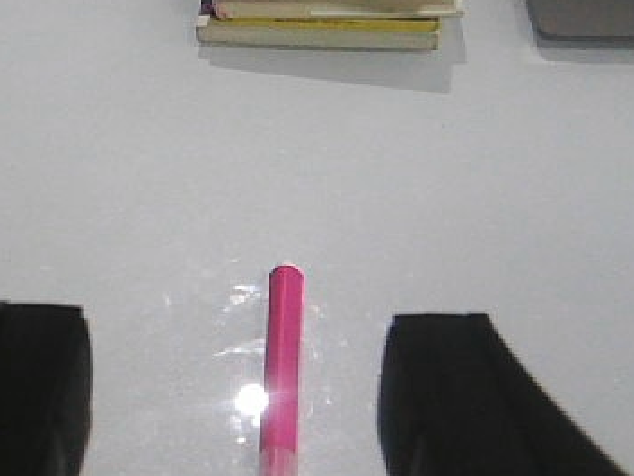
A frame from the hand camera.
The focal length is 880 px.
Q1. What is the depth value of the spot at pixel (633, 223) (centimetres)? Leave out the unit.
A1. 46.8

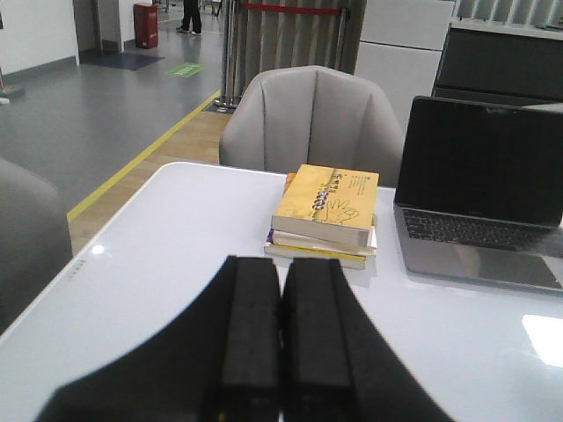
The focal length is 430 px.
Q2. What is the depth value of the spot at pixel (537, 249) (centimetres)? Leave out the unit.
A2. 71.6

